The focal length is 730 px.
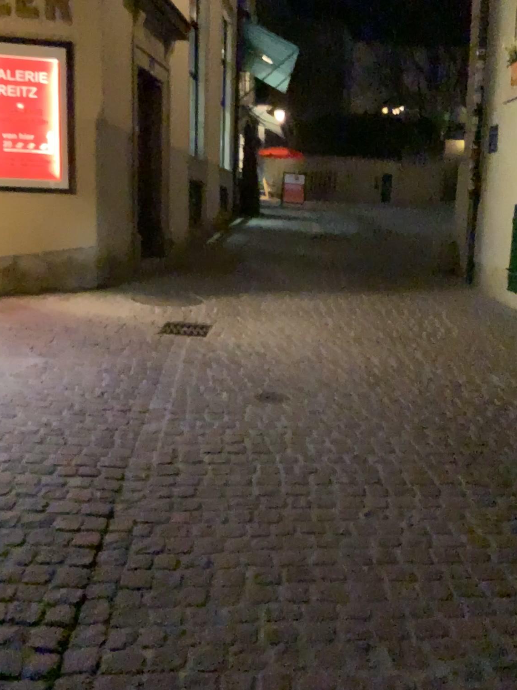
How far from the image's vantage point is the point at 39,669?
1895 millimetres

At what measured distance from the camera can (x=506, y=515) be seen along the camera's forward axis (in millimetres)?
2747

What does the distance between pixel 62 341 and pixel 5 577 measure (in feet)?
9.34

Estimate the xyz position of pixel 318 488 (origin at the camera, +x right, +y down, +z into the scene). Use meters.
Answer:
(0.25, 0.58, 2.97)

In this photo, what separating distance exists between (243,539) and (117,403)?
153cm

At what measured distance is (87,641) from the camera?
2007 millimetres

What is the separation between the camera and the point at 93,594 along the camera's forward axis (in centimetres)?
222

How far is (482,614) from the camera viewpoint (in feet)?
7.01

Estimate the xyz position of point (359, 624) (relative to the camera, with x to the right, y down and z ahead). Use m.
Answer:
(0.29, 0.79, 2.09)

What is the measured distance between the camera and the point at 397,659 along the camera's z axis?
1951 mm

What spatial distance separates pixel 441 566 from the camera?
94.2 inches

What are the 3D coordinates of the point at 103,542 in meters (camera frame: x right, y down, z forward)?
(-0.53, 0.67, 2.51)

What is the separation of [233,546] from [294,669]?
65cm

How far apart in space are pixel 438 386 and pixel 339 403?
28.5 inches

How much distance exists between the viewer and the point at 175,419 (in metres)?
3.68

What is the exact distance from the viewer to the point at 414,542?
254 centimetres
